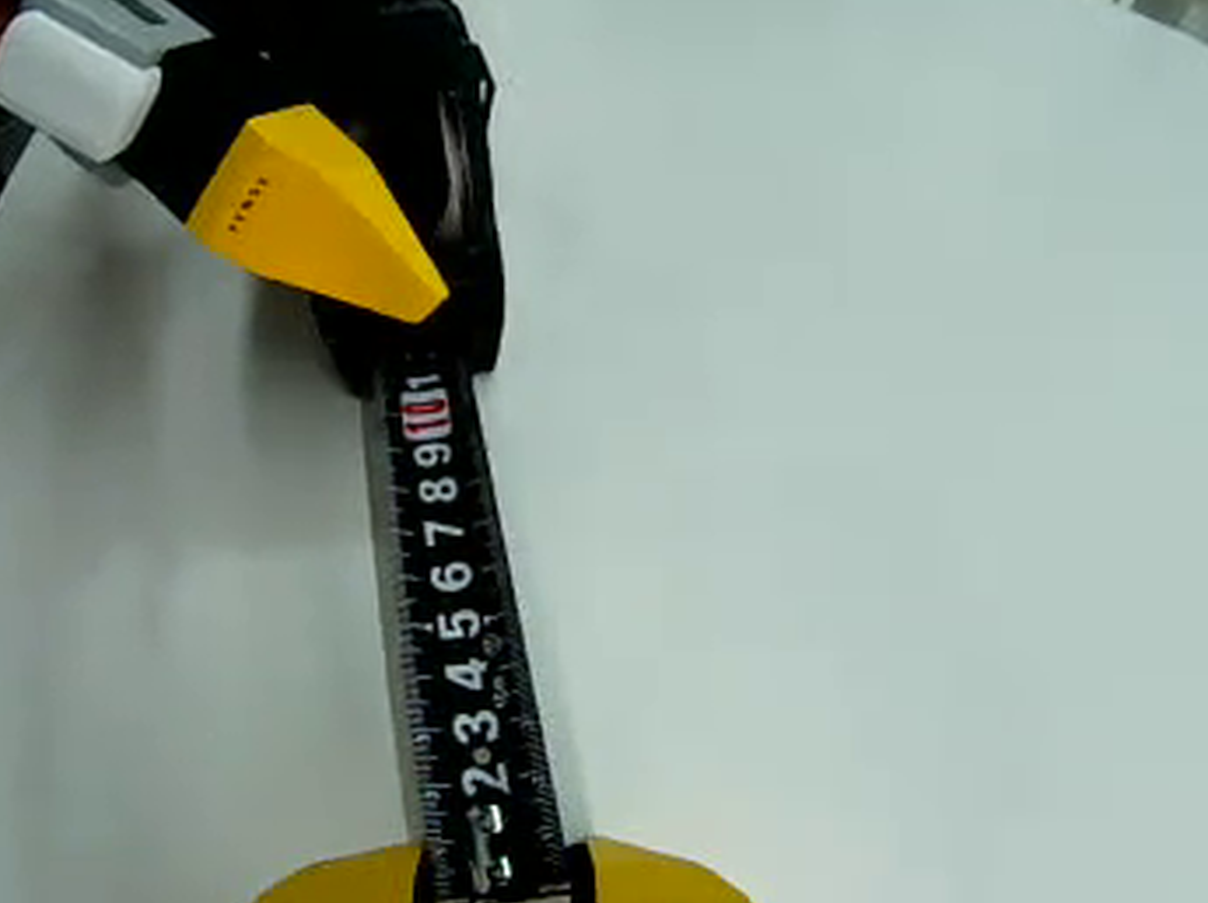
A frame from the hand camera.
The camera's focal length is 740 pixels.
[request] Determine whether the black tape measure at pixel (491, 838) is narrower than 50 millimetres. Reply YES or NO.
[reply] YES
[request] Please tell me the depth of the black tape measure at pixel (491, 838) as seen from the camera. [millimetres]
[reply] 106 millimetres
